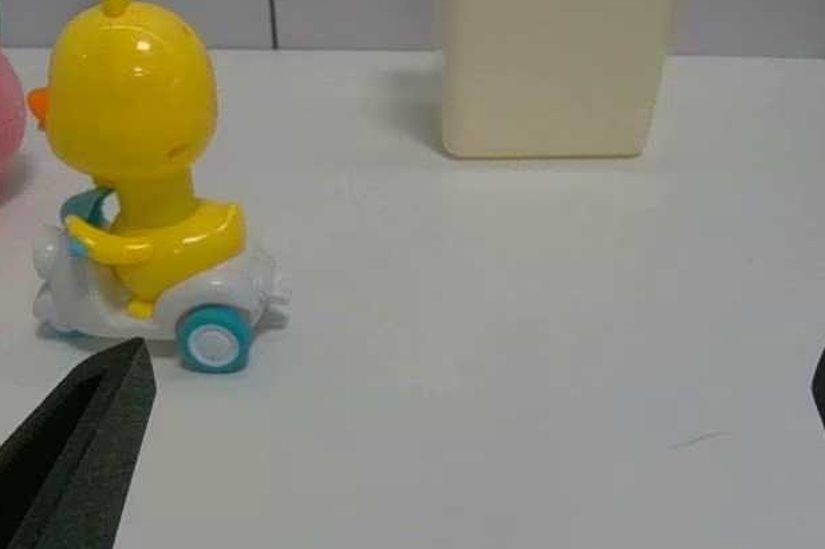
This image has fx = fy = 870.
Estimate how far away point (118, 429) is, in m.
0.11
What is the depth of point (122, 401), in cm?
10.9
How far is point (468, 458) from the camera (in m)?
0.28
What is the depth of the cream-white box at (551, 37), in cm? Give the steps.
True span ≈ 11.2 cm
Edge pixels: (443, 37), (671, 37)
Span in pixels = 671 − 443 = 228 px
Distance = focal length × true span ÷ span in pixels = 870 × 11.2 ÷ 228 = 42.7 cm
